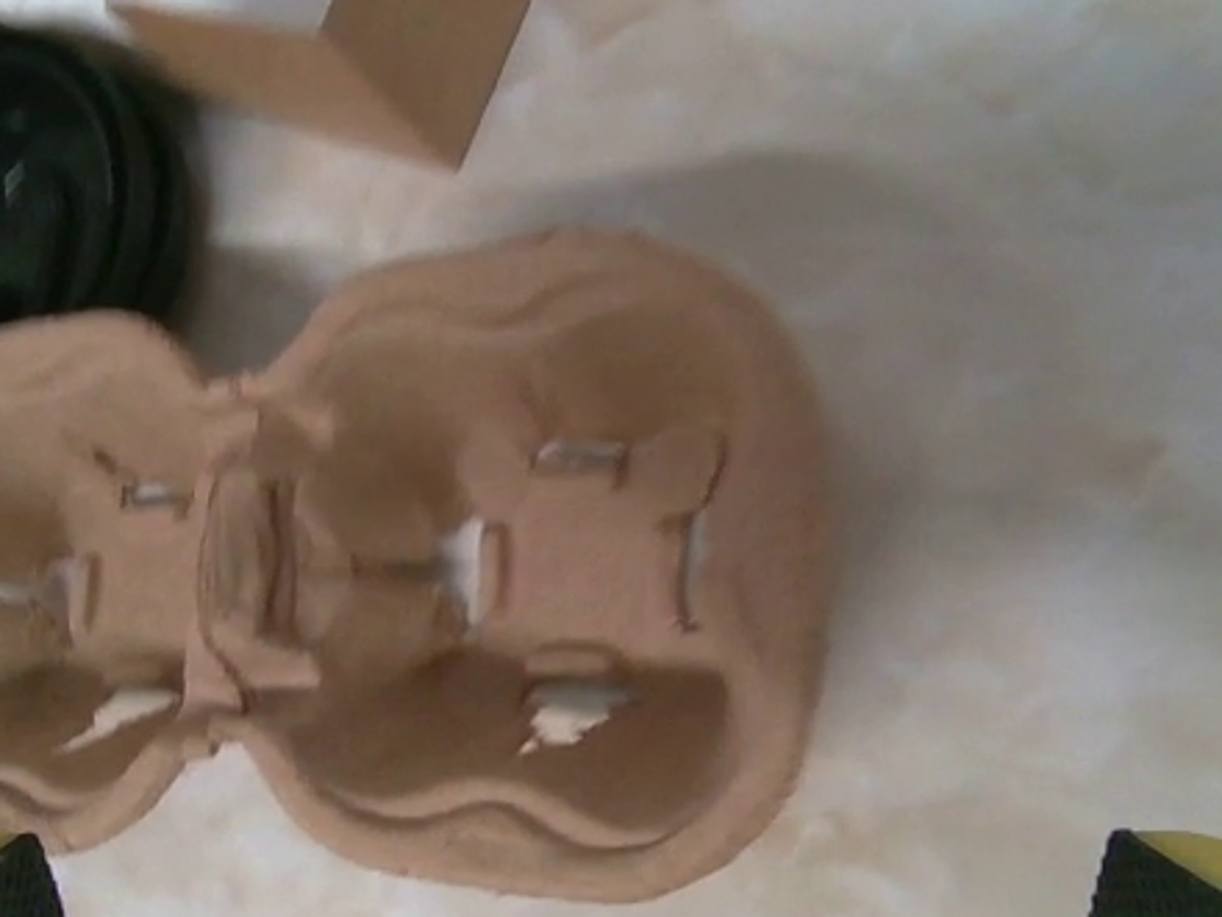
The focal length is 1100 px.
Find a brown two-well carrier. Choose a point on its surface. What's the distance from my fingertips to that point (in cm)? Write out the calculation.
Where the fingertips would meet: at (580, 888), depth ≈ 9.3 cm
Brown two-well carrier: at (320, 579), depth ≈ 20.7 cm
Ahead = object depth - fingertip depth = 20.7 - 9.3 = 11.4 cm
Right of the fingertips ≈ -4.8 cm
Down from the fingertips ≈ -1.6 cm
Total distance = √(ahead² + right² + down²) = √(11.4² + (-4.8)² + (-1.6)²) = 12.5 cm
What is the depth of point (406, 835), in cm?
17.7
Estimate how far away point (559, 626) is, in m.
0.217
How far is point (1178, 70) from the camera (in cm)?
19.8
